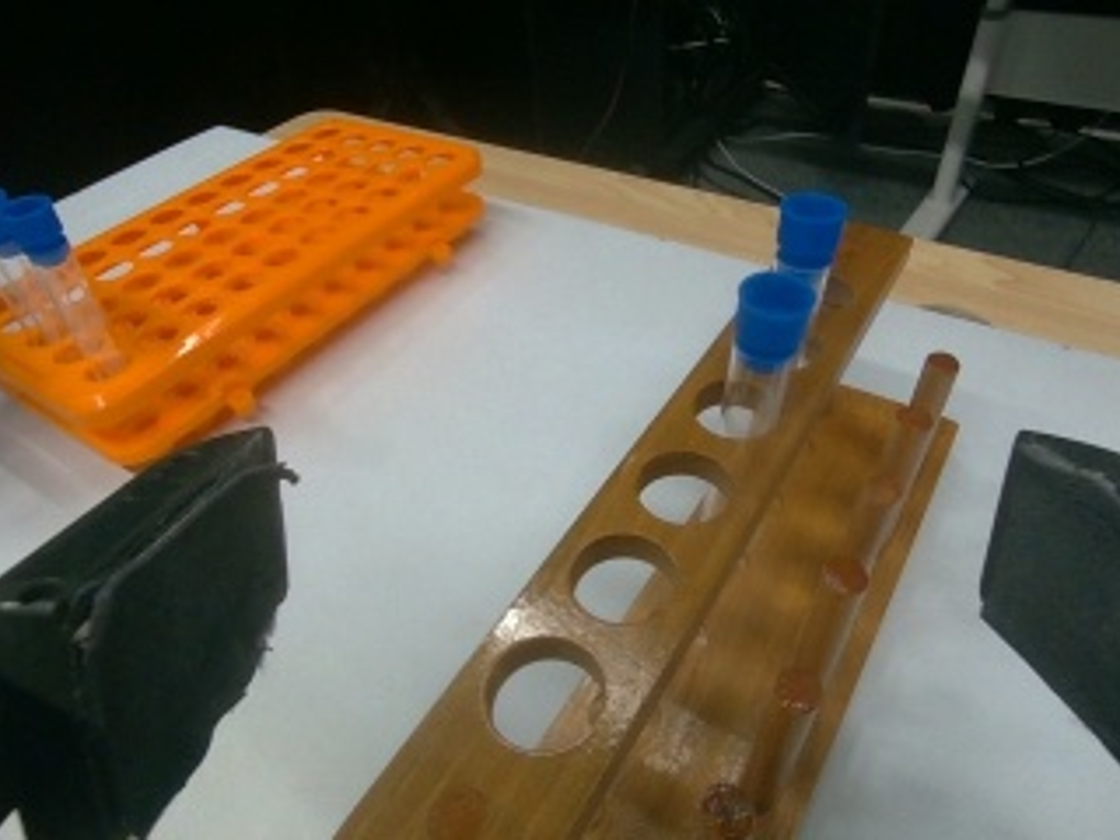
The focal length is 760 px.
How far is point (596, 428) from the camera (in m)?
0.318
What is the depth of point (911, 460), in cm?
21.3
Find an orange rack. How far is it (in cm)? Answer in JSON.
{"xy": [260, 257], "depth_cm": 34.9}
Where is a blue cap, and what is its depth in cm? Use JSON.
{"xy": [810, 211], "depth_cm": 18.8}
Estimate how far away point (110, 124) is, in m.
1.144
